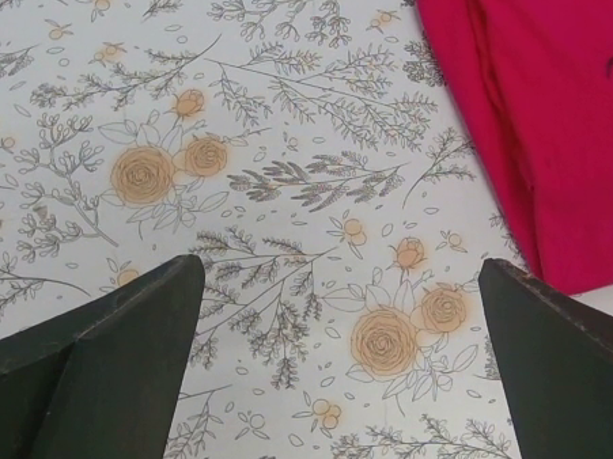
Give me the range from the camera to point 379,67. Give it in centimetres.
It's roughly 35 centimetres from the lens.
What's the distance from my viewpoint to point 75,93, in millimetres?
356 millimetres.
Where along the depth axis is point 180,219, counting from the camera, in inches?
Close to 13 inches.
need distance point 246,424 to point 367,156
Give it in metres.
Roughly 0.18 metres.
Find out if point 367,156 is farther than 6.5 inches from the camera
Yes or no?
Yes.
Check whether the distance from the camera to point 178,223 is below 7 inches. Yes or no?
No.
